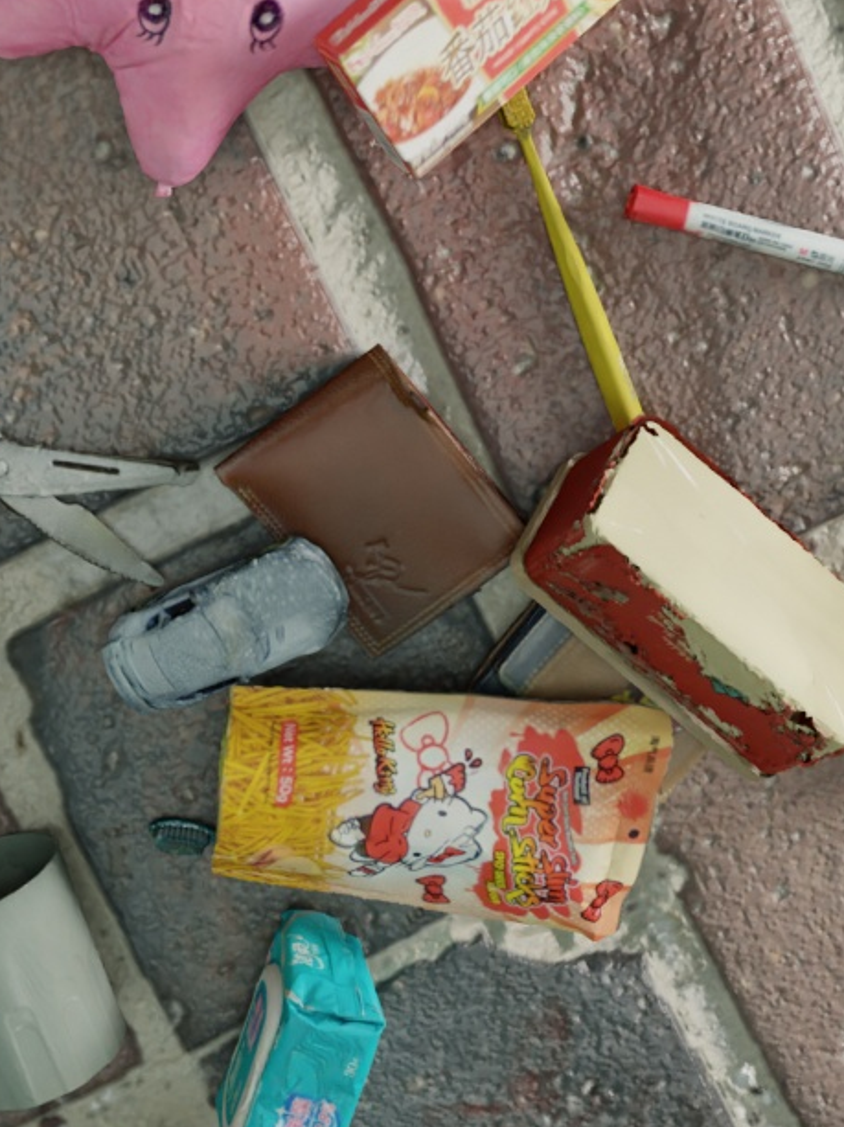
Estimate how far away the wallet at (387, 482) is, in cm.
79.6
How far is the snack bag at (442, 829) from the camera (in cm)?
80.0
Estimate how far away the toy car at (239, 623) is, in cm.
79.0
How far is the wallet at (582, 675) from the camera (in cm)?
82.3
